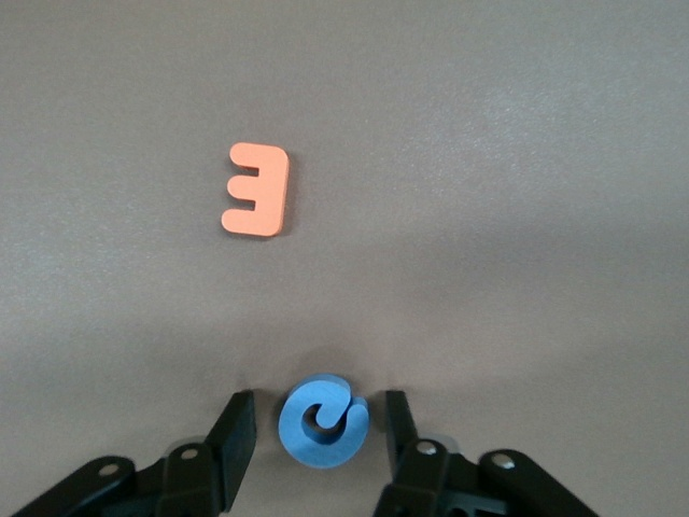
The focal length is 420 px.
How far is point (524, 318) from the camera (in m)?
0.159
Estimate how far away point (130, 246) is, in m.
0.154
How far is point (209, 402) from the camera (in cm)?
15.6
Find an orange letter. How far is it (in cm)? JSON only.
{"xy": [266, 189], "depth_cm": 14.7}
